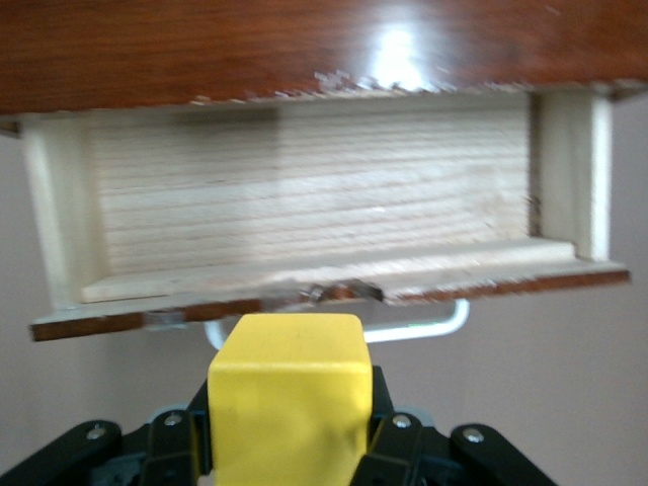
Quick check: how far is the spot at [348, 65] from the open tray @ [304, 212]? Reply in plain English. Answer: The segment joining the spot at [348, 65] and the open tray @ [304, 212] has a length of 4.5 inches.
Please report the distance between the lens and the block @ [288, 394]. Reply in plain English. Answer: Looking through the camera, the block @ [288, 394] is about 4.8 inches away.
What depth does the camera see the open tray @ [304, 212] at? Reply in plain English. Answer: The open tray @ [304, 212] has a depth from the camera of 10.6 inches.
Estimate how far the spot at [107, 397] lies from the block @ [288, 394] in the physical scene. Reply in plain English. Answer: Measured point to point, the block @ [288, 394] and the spot at [107, 397] are 14.1 inches apart.
what depth is the spot at [207, 95] at
Reply in plain English. Answer: The distance from the camera to the spot at [207, 95] is 6.8 inches.
Where along the depth axis is the spot at [53, 267], counting from the camera? Reply in plain English. Answer: The spot at [53, 267] is at a depth of 8.4 inches.
i need the depth for the spot at [262, 316]
Reply in plain English. Answer: In camera coordinates, the spot at [262, 316] has a depth of 6.4 inches.
